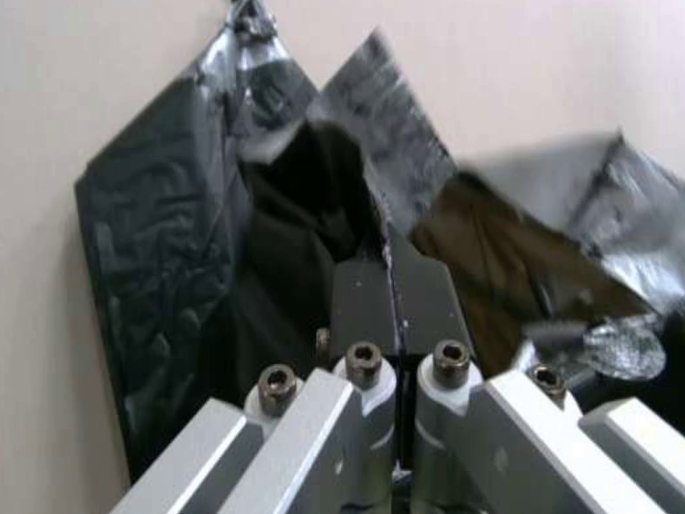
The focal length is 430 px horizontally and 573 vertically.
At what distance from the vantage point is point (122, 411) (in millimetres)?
296

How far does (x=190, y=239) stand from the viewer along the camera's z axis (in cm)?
31.9

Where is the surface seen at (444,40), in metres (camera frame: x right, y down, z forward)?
(0.127, -0.203, 0.528)

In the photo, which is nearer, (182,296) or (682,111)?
(182,296)

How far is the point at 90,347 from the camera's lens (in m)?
0.317

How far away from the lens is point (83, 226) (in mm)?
283

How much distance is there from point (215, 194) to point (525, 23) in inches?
20.96

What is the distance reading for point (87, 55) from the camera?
308 millimetres

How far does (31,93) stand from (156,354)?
16.2cm

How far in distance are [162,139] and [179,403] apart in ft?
0.474

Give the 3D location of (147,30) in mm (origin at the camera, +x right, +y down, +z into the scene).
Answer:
(-153, -134, 330)

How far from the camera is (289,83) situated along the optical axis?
368 millimetres

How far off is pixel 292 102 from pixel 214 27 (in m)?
0.081

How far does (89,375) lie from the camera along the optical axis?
318 mm

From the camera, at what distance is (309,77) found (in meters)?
0.417

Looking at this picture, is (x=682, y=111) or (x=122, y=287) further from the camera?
(x=682, y=111)

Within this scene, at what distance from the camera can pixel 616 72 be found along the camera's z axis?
2.654 feet

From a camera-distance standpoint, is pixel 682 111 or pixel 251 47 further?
pixel 682 111

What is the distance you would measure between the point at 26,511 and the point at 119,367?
0.105 meters

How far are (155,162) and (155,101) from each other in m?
0.035

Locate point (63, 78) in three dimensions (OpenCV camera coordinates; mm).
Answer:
(-200, -96, 301)
